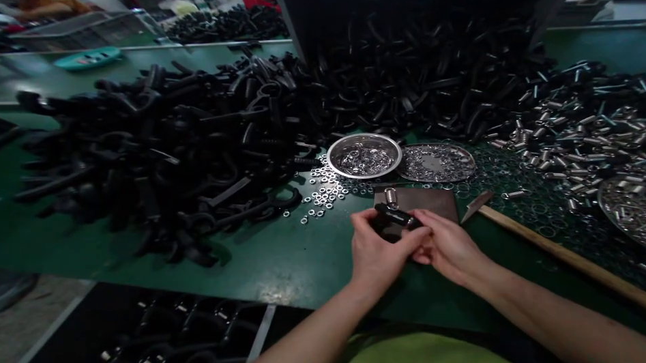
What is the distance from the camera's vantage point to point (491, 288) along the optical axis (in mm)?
220

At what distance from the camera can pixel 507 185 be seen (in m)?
0.377

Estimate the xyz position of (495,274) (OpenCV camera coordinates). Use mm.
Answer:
(186, 134, 220)

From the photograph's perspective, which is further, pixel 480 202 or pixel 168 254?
pixel 168 254

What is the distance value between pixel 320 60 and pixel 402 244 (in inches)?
25.53

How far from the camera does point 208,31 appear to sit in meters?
1.279

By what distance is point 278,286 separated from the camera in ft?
1.277

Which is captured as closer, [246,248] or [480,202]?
[480,202]

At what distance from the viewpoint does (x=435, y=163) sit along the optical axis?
439mm

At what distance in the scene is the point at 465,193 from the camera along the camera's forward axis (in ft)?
1.276

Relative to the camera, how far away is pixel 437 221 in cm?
27.6

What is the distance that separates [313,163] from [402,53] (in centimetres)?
47.4

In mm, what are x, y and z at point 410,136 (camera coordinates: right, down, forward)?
(227, -155, 505)

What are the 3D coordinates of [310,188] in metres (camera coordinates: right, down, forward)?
(-0.024, 0.017, 0.484)

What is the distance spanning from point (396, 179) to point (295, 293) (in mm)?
312

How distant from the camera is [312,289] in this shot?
1.213ft

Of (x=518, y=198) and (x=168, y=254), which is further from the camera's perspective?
(x=168, y=254)

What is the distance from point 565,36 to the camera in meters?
0.669

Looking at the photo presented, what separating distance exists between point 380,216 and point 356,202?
131 millimetres

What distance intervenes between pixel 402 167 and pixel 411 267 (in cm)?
25.2

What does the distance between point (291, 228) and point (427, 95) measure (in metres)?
0.501
